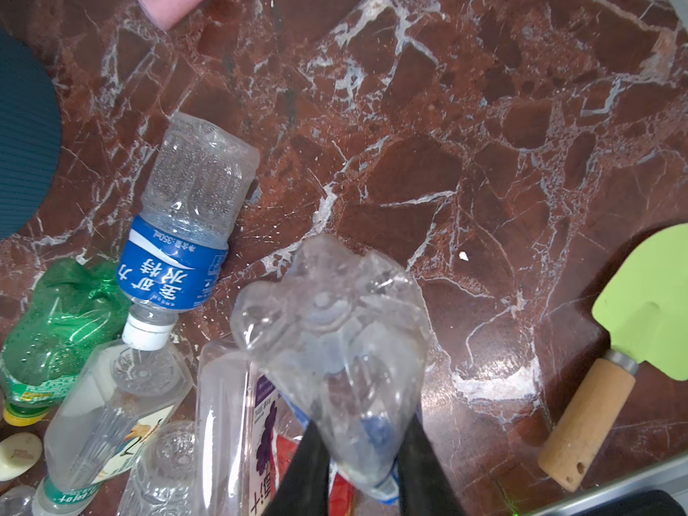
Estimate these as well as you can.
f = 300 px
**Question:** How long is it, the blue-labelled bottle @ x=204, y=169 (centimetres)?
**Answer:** 15.9

